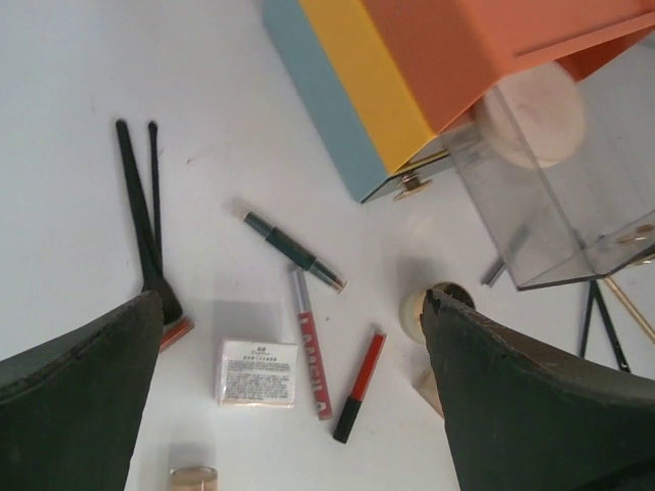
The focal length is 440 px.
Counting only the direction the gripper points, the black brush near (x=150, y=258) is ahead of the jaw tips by 150 mm.
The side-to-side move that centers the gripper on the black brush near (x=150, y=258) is 121 mm to the left.
